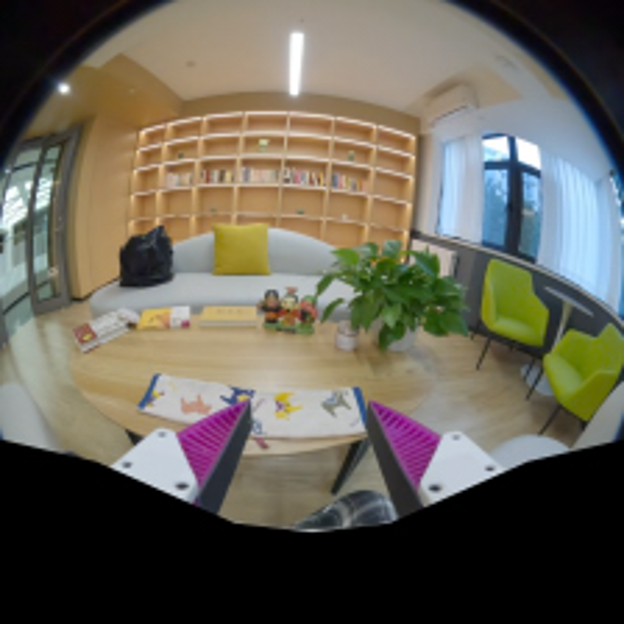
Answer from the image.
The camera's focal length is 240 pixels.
Prompt: how far the yellow cushion @ (x=240, y=252) from the bookshelf @ (x=274, y=174)
Response: 1.77 m

Prompt: Ranking the potted plant @ (x=385, y=288) and the yellow cushion @ (x=240, y=252) by distance from the camera, which comes out farther?
Response: The yellow cushion

Prompt: Give an estimate of the distance between the spot at pixel (x=285, y=146) and the low wooden table @ (x=168, y=363).
Response: 2.85 m

Prompt: Less than 5 m between the lens and the bookshelf @ (x=274, y=174)? Write 1 for yes and 0 for no.
Response: 1

